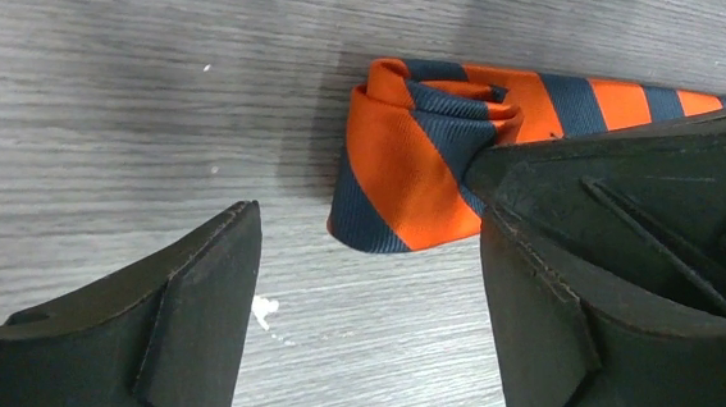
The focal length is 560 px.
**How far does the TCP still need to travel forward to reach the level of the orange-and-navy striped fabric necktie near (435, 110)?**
26 mm

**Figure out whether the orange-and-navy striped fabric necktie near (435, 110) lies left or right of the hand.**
Right

